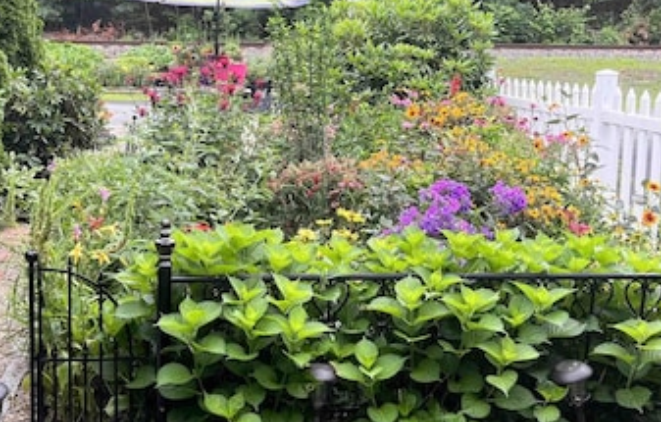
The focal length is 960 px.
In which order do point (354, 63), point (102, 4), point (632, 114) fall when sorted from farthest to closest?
point (102, 4)
point (354, 63)
point (632, 114)

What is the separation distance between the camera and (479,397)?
2.99 meters

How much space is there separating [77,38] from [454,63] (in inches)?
778

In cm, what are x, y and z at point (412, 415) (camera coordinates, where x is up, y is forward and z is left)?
(-63, 295, -25)

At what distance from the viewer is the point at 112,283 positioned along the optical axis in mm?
3479

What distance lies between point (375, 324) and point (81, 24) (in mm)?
27348

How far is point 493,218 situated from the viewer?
13.8ft

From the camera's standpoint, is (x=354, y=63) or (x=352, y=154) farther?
(x=354, y=63)

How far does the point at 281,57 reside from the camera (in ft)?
19.9

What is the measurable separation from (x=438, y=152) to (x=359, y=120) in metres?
1.29

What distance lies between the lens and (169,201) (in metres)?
4.28

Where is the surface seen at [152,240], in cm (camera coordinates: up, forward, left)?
(-12, 375, 71)

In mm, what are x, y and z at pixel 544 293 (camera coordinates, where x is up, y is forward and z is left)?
(-257, 2992, -662)

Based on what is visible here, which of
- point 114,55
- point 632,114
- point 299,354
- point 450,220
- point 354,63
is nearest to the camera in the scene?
point 299,354

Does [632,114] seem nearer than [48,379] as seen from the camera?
No

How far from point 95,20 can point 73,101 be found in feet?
71.0

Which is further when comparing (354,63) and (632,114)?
(354,63)

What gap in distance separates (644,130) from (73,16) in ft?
84.0

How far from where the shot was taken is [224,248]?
306 centimetres

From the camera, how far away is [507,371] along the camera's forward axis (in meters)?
2.94

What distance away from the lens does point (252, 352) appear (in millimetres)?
2871

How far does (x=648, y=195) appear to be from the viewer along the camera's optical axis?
516cm

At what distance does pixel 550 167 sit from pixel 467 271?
2.25 metres
